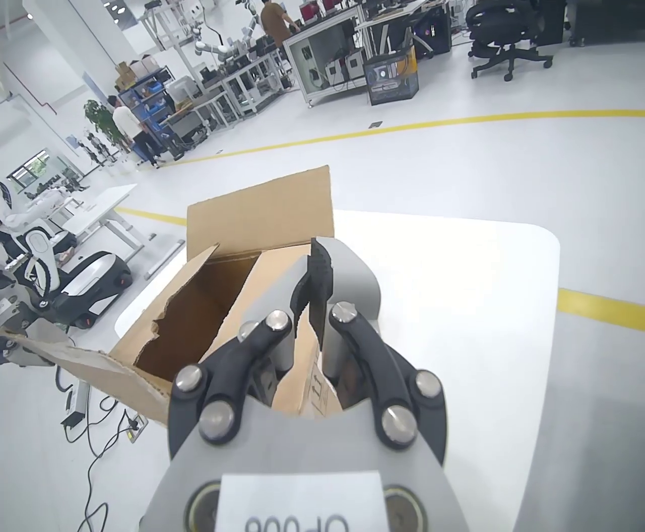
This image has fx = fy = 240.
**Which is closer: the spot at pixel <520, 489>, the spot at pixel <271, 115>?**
spot at pixel <520, 489>

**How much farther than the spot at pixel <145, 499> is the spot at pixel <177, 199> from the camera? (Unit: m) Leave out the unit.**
2.26

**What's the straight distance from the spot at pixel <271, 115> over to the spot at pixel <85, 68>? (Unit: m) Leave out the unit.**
3.78

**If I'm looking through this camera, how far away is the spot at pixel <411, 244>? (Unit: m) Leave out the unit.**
0.48

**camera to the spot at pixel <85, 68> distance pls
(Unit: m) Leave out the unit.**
4.21

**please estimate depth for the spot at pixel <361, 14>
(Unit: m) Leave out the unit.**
2.37

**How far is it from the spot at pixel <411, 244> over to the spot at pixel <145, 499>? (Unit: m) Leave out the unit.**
1.42

